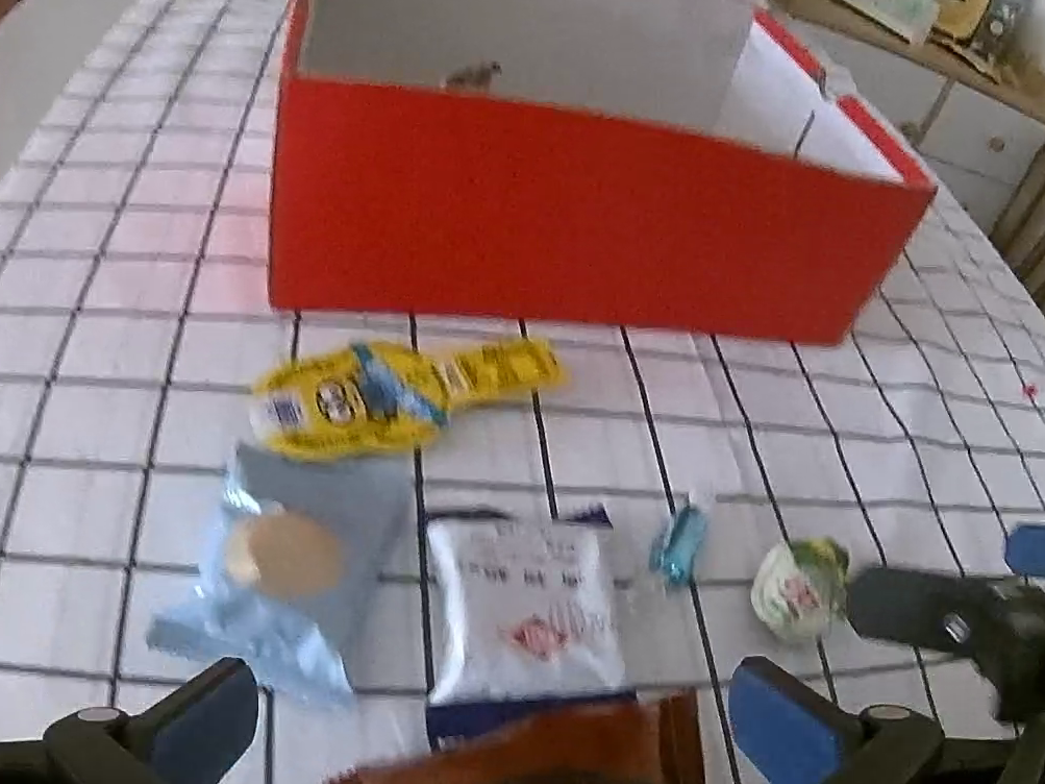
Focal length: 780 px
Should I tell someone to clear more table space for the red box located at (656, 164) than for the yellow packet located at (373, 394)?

yes

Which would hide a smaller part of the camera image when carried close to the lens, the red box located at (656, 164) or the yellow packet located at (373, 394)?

the yellow packet

